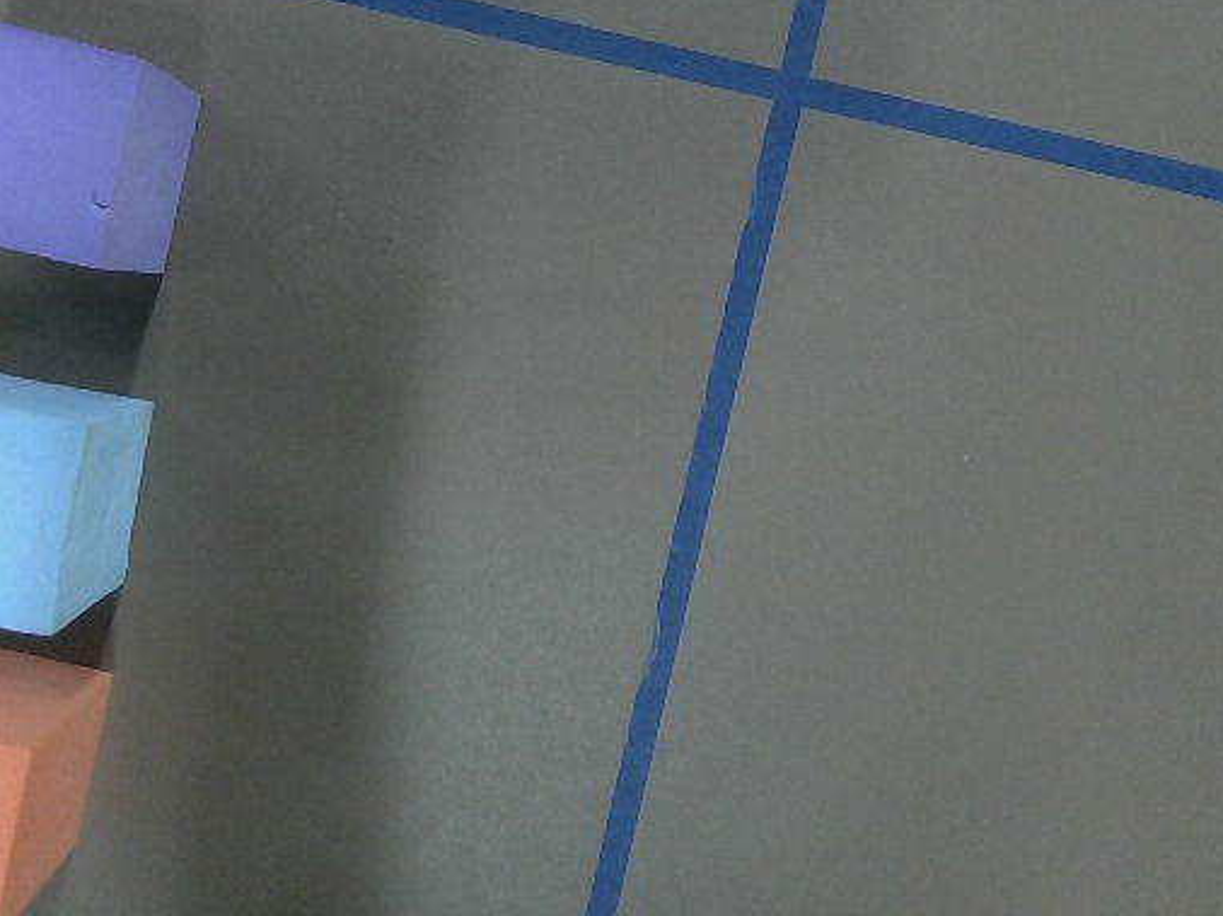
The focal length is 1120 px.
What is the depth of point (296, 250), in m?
0.371
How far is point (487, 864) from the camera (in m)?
0.382
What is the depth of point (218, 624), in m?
0.376
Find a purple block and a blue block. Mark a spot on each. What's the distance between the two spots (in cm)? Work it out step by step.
Purple block: at (42, 143), depth ~ 30.7 cm
Blue block: at (3, 479), depth ~ 31.1 cm
Offset across the image ~ 9.4 cm
Depth offset = 31.1 - 30.7 = 0.4 cm
Straight-line distance = sqrt(offset across the image**2 + depth offset**2) = sqrt(9.4**2 + 0.4**2) = 9.4 cm
